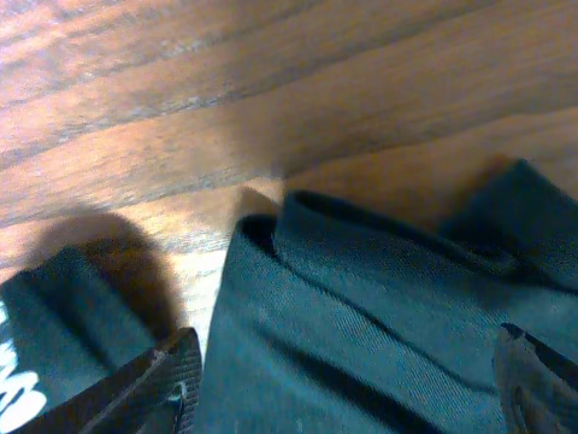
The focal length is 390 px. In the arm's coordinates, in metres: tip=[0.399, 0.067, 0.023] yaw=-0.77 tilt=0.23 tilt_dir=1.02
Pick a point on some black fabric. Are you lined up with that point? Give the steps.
Black fabric: at (365, 303)
Where the gripper would land: (349, 303)
Offset right in the image ≈ 0.006 m
Offset up in the image ≈ 0.000 m
Image right, in the arm's axes = (cos(yaw), sin(yaw)) = (cos(-0.77), sin(-0.77)) = (0.718, -0.696)
Image up, in the arm's axes = (-sin(yaw), cos(yaw)) = (0.696, 0.718)
Move = offset right * image right + offset up * image up = 0.006 * (0.718, -0.696) + 0.000 * (0.696, 0.718) = (0.004, -0.004) m
Target = tip + move = (0.399, 0.067) + (0.004, -0.004) = (0.403, 0.063) m
Length of the move = sqrt(0.004^2 + (-0.004)^2) = 0.006 m
Lined up (within 0.02 m)? 0.006 < 0.02, so yes
